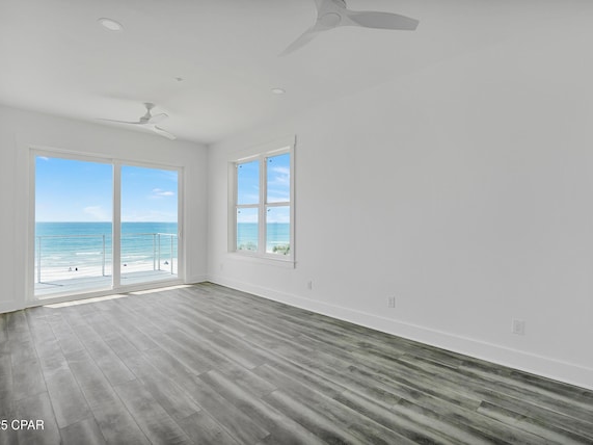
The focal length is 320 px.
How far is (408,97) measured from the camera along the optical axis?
328cm

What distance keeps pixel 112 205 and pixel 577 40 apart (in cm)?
601

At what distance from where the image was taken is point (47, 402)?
2.14m

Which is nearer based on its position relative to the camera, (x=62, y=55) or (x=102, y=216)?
(x=62, y=55)

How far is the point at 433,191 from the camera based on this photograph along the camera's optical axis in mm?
3104

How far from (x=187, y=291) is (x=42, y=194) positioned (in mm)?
2554

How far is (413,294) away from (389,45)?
7.75 feet

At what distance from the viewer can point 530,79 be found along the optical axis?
2525 mm

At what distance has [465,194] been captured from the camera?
289cm

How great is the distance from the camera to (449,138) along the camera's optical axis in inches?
118

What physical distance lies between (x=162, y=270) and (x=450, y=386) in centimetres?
574

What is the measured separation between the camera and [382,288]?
351cm

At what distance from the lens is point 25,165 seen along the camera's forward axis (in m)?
4.45

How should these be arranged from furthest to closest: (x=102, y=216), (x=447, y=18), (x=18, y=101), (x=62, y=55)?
(x=102, y=216) → (x=18, y=101) → (x=62, y=55) → (x=447, y=18)

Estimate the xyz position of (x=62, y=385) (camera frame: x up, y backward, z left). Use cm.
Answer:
(-120, -237, 172)

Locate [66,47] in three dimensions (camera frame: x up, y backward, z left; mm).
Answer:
(1518, -2784, 1989)

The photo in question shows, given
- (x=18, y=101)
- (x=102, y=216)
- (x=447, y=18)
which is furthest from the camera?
(x=102, y=216)

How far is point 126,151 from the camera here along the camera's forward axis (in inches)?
210

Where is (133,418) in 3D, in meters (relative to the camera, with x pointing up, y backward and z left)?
(-1.20, -1.96, 1.00)

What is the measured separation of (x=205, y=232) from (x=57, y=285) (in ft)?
8.99

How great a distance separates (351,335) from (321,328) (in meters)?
0.38

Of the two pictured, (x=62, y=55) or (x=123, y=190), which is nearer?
(x=62, y=55)
